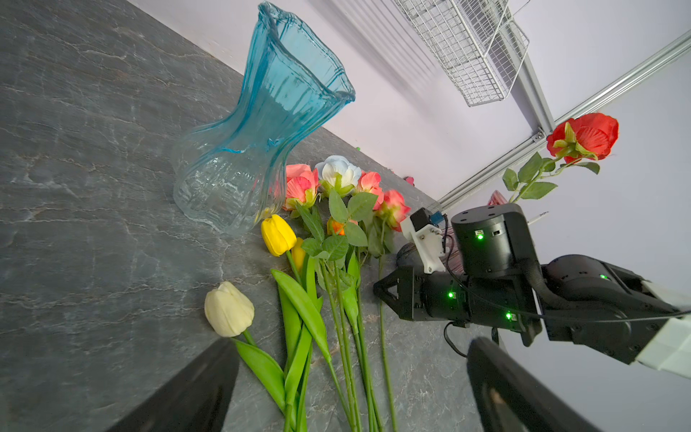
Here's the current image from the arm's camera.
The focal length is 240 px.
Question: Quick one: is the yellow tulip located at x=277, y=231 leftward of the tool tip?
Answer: yep

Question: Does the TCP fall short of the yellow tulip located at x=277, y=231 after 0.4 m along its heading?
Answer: nope

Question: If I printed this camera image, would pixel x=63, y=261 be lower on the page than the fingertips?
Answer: nope

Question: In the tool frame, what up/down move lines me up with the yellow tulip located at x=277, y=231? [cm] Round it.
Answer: 5 down

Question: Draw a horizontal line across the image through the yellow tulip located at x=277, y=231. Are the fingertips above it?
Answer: nope

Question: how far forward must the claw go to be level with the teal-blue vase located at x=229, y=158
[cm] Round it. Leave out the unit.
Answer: 15

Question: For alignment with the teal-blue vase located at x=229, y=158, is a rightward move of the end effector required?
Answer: nope

